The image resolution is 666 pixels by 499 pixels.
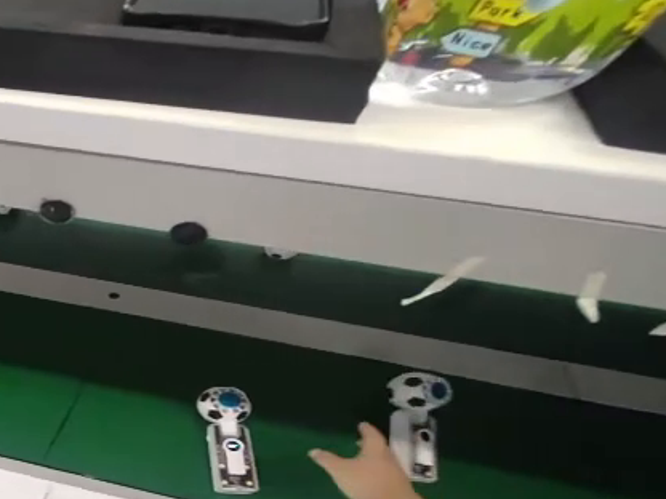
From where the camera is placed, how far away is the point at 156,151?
210mm

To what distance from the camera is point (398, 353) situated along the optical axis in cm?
89.8

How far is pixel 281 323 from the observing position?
0.861m

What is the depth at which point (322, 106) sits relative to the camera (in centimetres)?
22.7

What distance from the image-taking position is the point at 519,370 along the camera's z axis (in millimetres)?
952

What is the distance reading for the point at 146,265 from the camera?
1154 mm

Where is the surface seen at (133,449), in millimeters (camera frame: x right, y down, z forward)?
(-197, 304, 555)

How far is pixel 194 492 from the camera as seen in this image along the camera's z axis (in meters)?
0.531

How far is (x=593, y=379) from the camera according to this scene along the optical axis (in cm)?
106.1

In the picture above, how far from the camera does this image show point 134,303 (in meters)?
0.798
